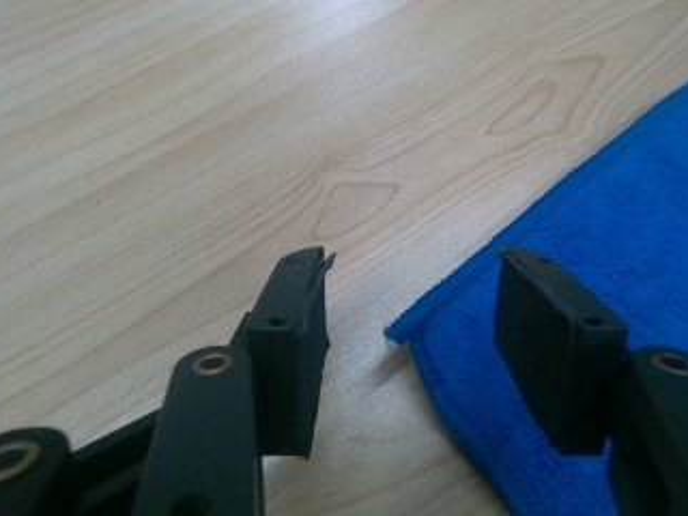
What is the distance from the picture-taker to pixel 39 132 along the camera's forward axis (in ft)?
0.50

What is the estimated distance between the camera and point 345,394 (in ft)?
0.39

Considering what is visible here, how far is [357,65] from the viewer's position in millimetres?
167

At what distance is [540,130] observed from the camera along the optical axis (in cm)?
15.6

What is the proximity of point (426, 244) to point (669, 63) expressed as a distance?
0.413 feet

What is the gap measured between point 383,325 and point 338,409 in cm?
2.5

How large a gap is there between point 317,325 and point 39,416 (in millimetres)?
79

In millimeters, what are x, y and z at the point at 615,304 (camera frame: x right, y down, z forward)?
(72, 12, 119)

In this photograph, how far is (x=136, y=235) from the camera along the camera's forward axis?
137 mm

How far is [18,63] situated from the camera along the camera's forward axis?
0.17 metres

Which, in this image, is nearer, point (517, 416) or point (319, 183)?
point (517, 416)

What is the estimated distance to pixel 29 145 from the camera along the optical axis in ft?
0.49

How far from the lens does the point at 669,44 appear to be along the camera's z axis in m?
0.17

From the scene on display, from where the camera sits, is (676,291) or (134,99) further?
(134,99)

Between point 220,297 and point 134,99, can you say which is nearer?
point 220,297

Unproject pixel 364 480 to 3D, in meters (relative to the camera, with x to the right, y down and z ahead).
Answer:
(0.005, 0.053, 0.111)

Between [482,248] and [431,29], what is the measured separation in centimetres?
9.4
